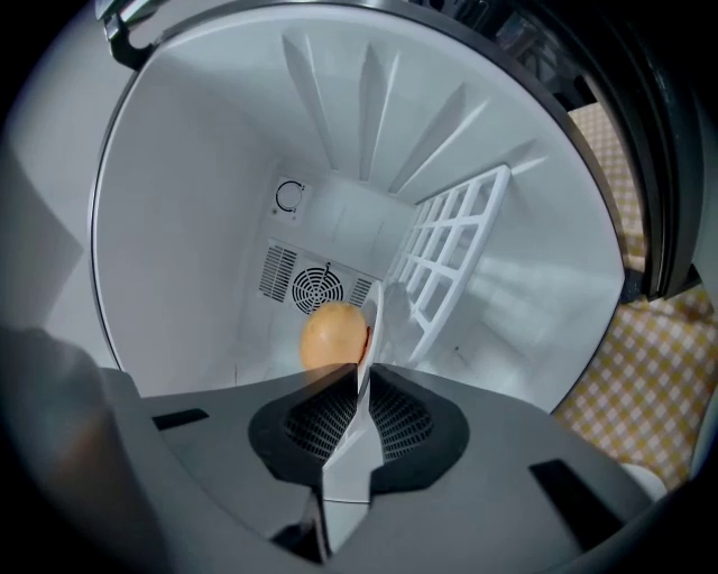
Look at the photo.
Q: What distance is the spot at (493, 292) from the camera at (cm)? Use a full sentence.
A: The spot at (493, 292) lies at roughly 23.0 cm from the camera.
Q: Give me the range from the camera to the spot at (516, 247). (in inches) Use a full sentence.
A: From the viewpoint of this photo, the spot at (516, 247) is 7.9 in away.
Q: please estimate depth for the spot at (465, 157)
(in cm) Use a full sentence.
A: The estimated depth of the spot at (465, 157) from the camera is 8.4 cm.
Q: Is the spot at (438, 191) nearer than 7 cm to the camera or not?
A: no
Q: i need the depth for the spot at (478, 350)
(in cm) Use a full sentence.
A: Along the camera's viewing axis, the spot at (478, 350) is 22.1 cm out.
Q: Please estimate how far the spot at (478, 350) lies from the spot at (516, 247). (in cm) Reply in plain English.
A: Straight-line distance, the spot at (478, 350) to the spot at (516, 247): 16.8 cm.
